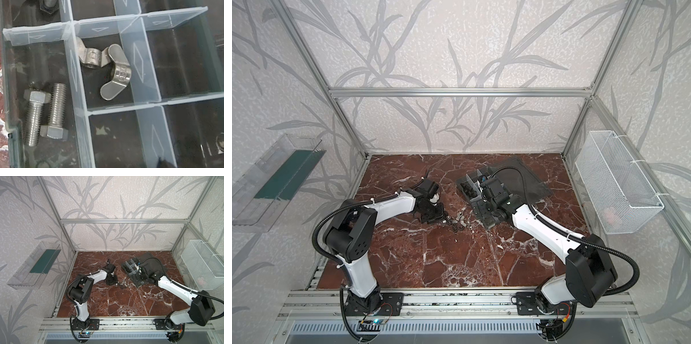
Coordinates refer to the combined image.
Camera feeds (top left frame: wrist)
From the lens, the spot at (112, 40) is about 10.2 inches away.
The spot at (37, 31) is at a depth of 7.4 inches.
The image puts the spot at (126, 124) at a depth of 10.1 inches.
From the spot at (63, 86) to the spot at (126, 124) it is 3.1 inches.
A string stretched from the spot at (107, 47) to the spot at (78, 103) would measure 2.9 inches.
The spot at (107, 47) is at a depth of 9.9 inches.
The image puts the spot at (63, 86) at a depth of 8.8 inches.
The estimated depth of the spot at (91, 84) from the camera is 9.8 inches.
